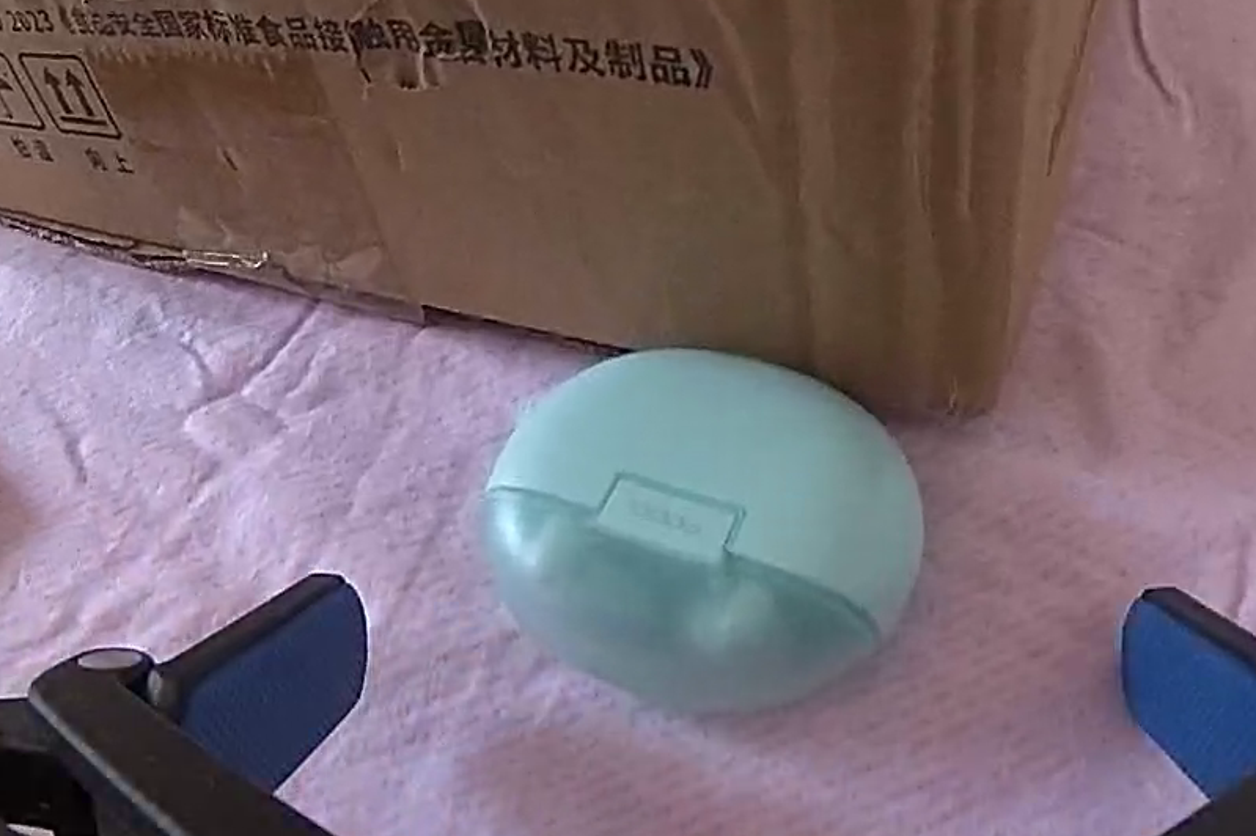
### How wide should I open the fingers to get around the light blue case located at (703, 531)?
5.8 cm

